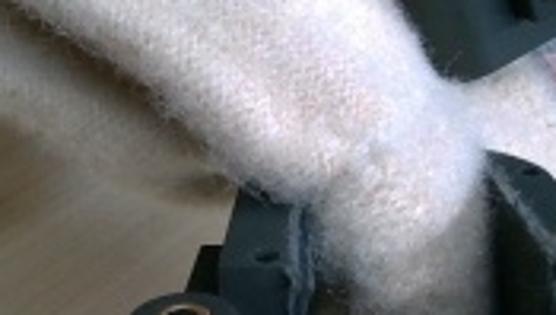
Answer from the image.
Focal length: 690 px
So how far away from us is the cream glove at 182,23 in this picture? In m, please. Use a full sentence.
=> From the lens, the cream glove at 182,23 is about 0.082 meters away.
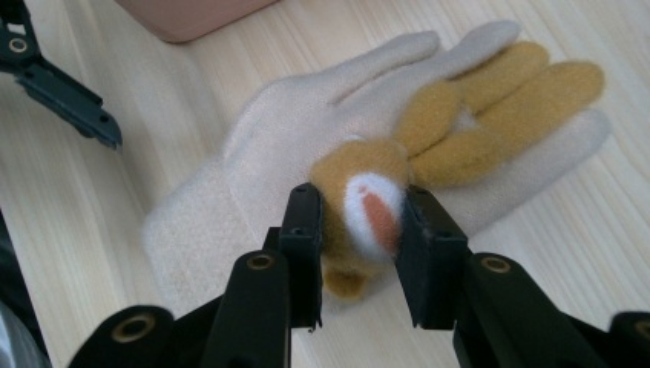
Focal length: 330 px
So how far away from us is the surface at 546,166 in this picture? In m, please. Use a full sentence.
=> From the lens, the surface at 546,166 is about 0.113 meters away.
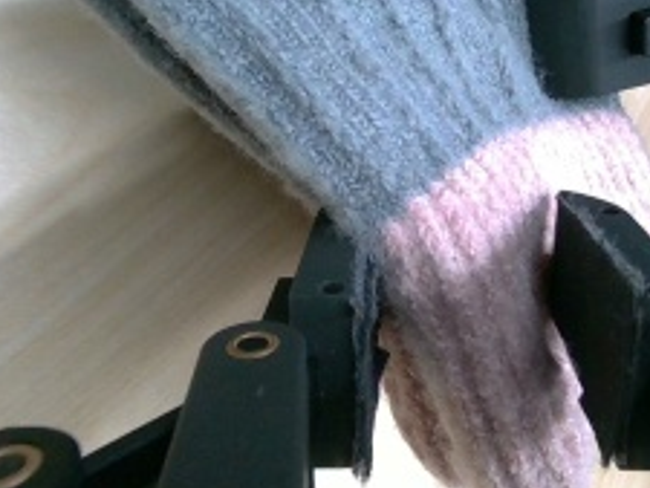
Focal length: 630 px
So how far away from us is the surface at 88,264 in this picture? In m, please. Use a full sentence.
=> From the lens, the surface at 88,264 is about 0.140 meters away.
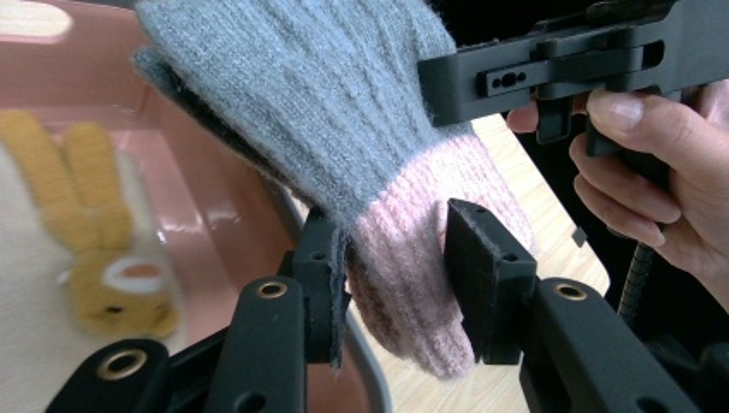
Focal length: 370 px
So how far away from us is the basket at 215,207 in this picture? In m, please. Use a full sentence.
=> From the lens, the basket at 215,207 is about 0.238 meters away.
